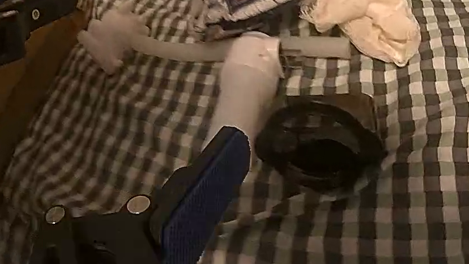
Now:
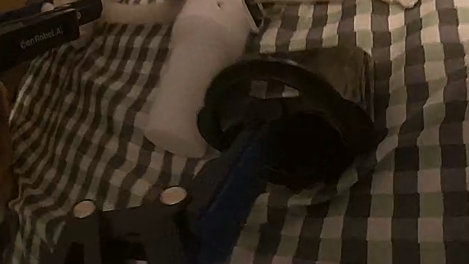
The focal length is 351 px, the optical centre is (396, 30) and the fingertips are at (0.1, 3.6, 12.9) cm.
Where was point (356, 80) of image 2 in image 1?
[368, 117]
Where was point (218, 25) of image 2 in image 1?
[262, 73]
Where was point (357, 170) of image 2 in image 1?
[368, 177]
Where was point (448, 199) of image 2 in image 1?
[429, 196]
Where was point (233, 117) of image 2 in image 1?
[282, 140]
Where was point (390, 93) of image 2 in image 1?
[388, 127]
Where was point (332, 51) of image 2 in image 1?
[347, 97]
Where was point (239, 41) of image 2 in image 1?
[274, 84]
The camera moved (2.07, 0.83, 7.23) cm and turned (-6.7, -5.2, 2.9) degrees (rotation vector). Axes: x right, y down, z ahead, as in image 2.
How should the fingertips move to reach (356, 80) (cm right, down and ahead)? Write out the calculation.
Match in image 1: (368, 117)
Lens distortion: small
Corrected for the turn = (368, 117) rotated by (6.7, 5.2, -2.9) degrees = (404, 75)
Shift in x = 404 − 356 = 48 px
Pixels from centre = 404 − 396 = 8 px
Depth = (focal length × move right − pixels from centre × move ahead) / shift = (351 × 2.07 − 8 × 7.23) / 48 = (726.57 − 57.84) / 48 = 668.73 / 48 = 13.9 cm
Right of the camera = (x − centre x) × depth / focal length = (356 − 396) × 13.9 / 351 = -1.6 cm
Down from the camera = (y − centre y) × depth / focal length = (80 − 30) × 13.9 / 351 = 2.0 cm
From the fingertips = (right, down, depth) − fingertips = (-1.6, 2.0, 13.9) − (0.1, 3.6, 12.9) = (-1.7, -1.6, 1.0) cm
Would the fingertips close on that exact spot? maybe
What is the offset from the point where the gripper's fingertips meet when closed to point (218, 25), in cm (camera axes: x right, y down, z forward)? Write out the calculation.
Match in image 1: (262, 73)
Lens distortion: too large to triangulate
Depth by eye ≈ 16.3 cm
Right of the camera ≈ -9.0 cm
Down from the camera ≈ -0.2 cm
From the fingertips = (right, down, depth) − fingertips = (-9.0, -0.2, 16.3) − (0.1, 3.6, 12.9) = (-9.1, -3.8, 3.4) cm
Would the fingertips close on that exact spot? no
